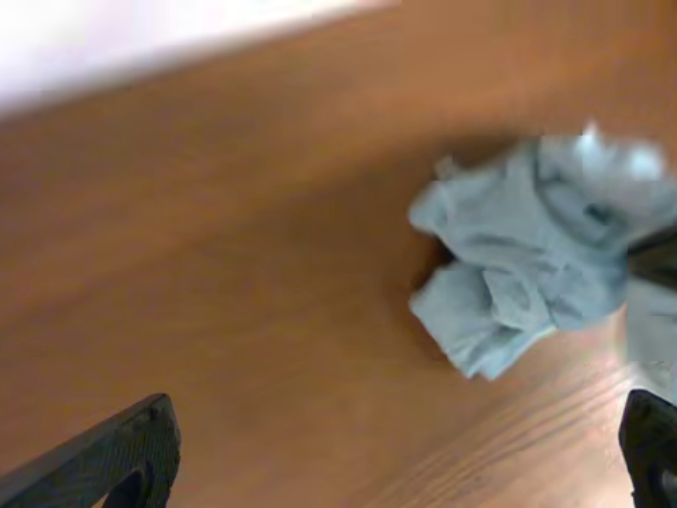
1. What advance is still needed to bring the fingertips level with the shirt at pixel (536,268)?
~9.0 inches.
2. Do I correct left or right to get aligned with the shirt at pixel (536,268)?
Right.
